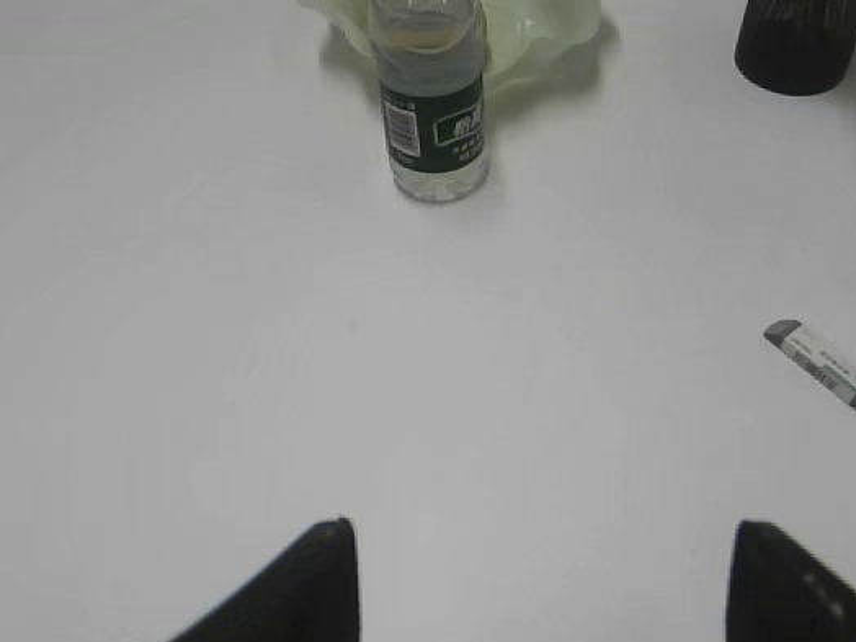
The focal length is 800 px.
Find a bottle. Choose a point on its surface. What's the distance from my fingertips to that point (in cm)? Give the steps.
Where the fingertips would meet: at (541, 601), depth ≈ 12.0 cm
Bottle: at (430, 41), depth ≈ 40.6 cm
Ahead = object depth - fingertip depth = 40.6 - 12.0 = 28.6 cm
Right of the fingertips ≈ -5.0 cm
Down from the fingertips ≈ -19.7 cm
Distance = sqrt(ahead^2 + right^2 + down^2) = sqrt(28.6^2 + (-5.0)^2 + (-19.7)^2) = 35.1 cm
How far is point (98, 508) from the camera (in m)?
0.369
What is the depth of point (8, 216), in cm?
47.7
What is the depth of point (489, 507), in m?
0.370
